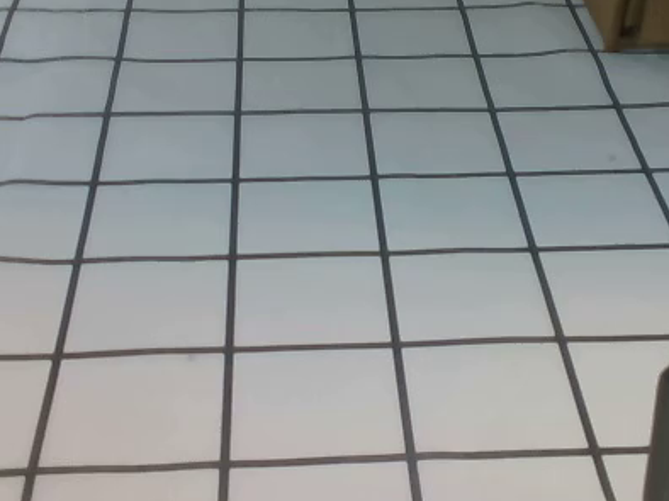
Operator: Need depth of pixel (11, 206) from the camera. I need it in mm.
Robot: approx. 342 millimeters
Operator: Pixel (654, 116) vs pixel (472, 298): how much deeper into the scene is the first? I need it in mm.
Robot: approx. 74 millimeters
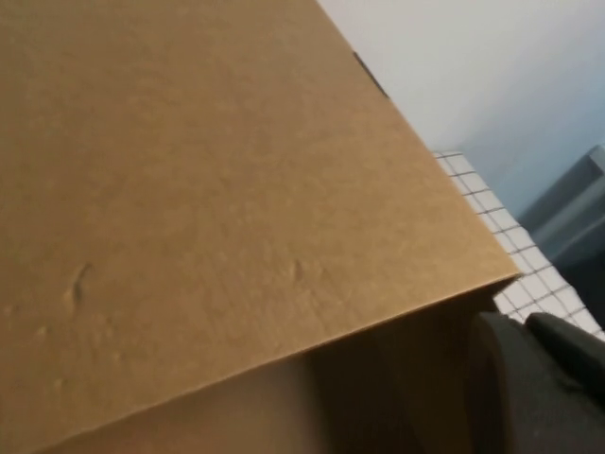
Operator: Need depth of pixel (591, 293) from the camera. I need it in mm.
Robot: approx. 1630 millimeters
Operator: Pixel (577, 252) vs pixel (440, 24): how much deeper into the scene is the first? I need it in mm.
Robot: approx. 1002 millimeters
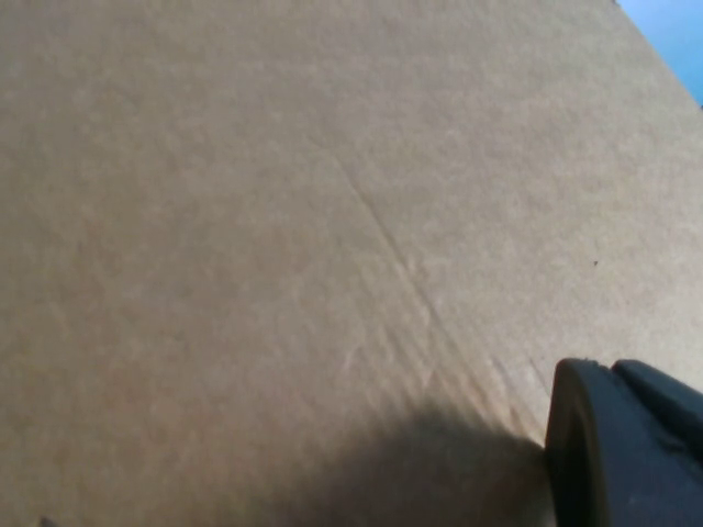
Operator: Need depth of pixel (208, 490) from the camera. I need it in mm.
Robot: approx. 91 millimeters
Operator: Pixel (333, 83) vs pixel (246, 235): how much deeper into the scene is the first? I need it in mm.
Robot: approx. 32 millimeters
